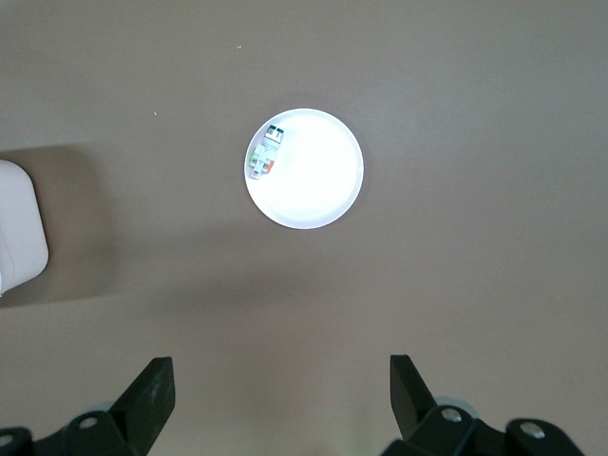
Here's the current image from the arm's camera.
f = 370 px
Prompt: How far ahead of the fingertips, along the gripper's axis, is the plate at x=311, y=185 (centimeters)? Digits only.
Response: 43.8

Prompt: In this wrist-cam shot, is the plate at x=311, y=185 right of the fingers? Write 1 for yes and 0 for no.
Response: 1

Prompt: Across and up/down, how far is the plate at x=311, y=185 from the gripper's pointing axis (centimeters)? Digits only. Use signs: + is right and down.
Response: (2.3, -8.0)

